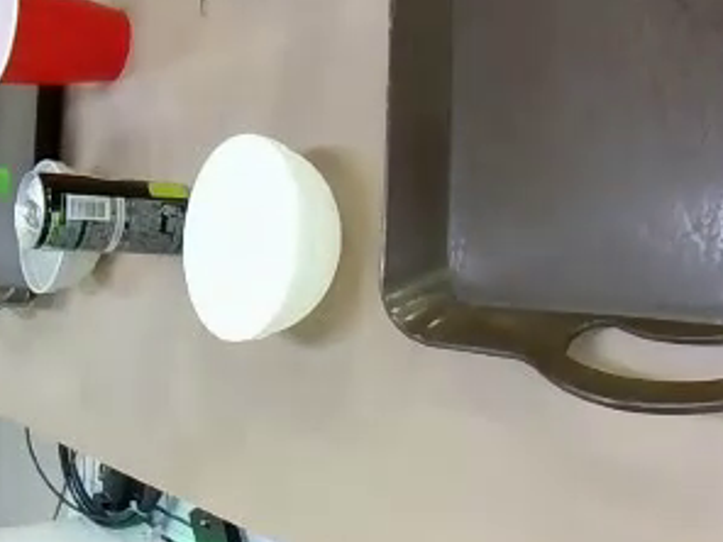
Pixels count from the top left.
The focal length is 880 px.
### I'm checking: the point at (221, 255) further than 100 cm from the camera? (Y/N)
N

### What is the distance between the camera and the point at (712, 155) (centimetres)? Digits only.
31.4

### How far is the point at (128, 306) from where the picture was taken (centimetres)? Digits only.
68.6

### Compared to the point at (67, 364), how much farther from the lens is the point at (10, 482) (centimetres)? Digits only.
266.4

